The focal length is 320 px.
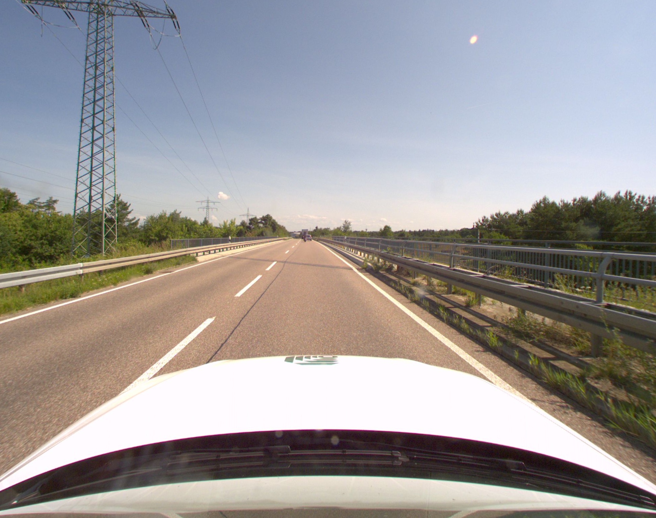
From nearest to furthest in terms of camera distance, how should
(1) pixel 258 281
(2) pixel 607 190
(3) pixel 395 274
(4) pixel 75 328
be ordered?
(4) pixel 75 328, (1) pixel 258 281, (3) pixel 395 274, (2) pixel 607 190

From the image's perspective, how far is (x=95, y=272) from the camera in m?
9.70

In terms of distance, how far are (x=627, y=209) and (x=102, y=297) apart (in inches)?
2686

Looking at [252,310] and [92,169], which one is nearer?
[252,310]

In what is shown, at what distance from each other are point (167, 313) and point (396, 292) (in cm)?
562

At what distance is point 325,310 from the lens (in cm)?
681

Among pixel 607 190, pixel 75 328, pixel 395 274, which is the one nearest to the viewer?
pixel 75 328

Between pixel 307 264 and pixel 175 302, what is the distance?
31.1 ft

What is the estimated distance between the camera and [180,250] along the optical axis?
16496 mm

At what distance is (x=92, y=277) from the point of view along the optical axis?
32.6 ft

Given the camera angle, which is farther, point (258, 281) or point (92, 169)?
point (92, 169)

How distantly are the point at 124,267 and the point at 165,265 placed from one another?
311cm

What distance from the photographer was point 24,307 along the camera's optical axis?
661 cm

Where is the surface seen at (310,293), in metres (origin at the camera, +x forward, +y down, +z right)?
(8.64, 0.89, -0.50)

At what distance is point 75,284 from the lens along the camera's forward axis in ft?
29.2

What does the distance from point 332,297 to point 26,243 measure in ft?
143

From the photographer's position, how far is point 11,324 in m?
5.64

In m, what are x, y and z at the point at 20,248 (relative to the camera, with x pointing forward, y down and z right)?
(34.43, -1.15, -34.86)

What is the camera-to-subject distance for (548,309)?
14.4 ft

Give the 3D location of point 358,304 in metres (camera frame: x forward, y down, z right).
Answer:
(7.33, 0.98, 0.64)

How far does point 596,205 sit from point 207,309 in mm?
67739

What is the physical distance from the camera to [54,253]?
36.7m
